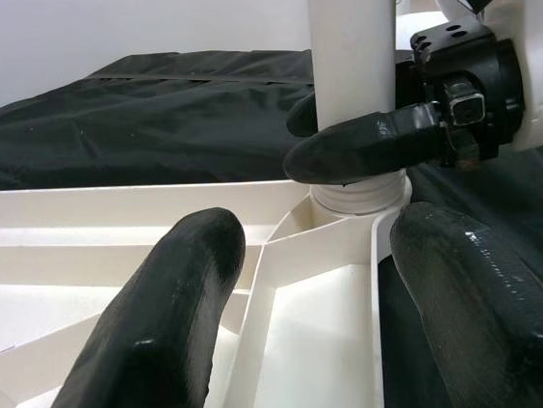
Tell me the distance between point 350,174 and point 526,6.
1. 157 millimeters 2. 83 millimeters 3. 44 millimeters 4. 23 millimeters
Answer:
2
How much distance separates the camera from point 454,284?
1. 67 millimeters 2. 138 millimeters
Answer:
1
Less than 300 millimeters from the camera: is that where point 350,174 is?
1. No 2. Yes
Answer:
2
